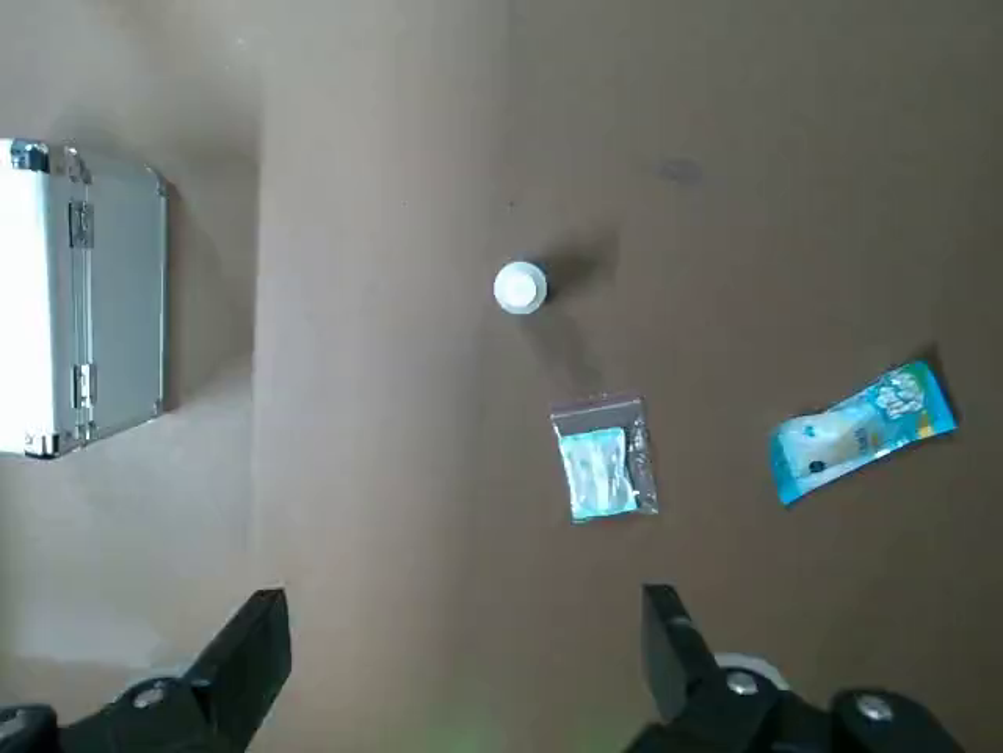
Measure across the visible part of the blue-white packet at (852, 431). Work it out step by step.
True span ≈ 16.4 cm
Edges: (773, 467), (940, 392)
Span in pixels = √((940 − 773)² + (467 − 392)²) = 183 px
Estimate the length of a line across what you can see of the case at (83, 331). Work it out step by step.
True span ≈ 24.5 cm
Edges: (83, 149), (83, 444)
Span in pixels = 444 − 149 = 295 px
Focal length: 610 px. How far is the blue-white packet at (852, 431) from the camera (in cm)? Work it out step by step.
Depth = focal length × true span / span in pixels = 610 × 16.4 / 183 = 54.7 cm
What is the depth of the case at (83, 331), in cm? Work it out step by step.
Depth = focal length × true span / span in pixels = 610 × 24.5 / 295 = 50.7 cm
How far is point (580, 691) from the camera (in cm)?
66.0
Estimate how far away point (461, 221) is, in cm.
58.2
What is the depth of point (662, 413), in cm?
60.0
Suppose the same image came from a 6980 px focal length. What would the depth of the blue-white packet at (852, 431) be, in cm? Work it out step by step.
Depth = focal length × true span / span in pixels = 6980 × 16.4 / 183 = 625.5 cm
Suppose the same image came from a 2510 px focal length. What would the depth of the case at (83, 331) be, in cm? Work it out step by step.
Depth = focal length × true span / span in pixels = 2510 × 24.5 / 295 = 208.5 cm
